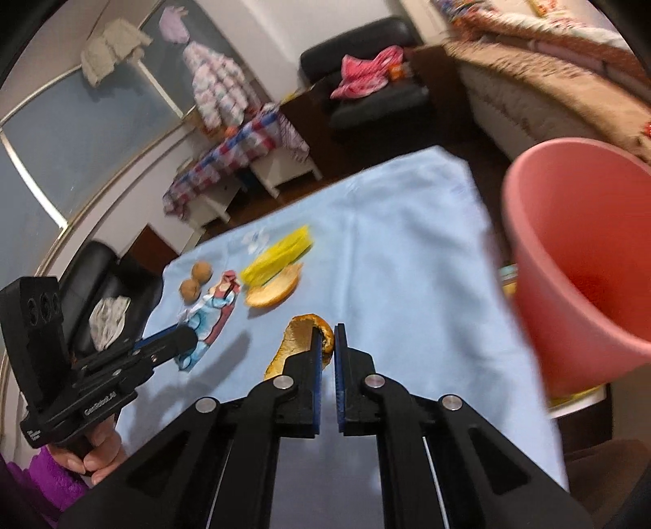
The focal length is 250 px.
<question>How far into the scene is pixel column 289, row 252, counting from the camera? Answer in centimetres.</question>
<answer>Estimated at 26.8 cm.</answer>
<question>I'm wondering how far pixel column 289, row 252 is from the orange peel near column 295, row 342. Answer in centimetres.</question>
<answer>It comes to 14.8 cm.</answer>
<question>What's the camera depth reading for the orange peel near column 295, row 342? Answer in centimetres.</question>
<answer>Roughly 13.5 cm.</answer>
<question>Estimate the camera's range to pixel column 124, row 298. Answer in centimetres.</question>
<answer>Its depth is about 101.5 cm.</answer>
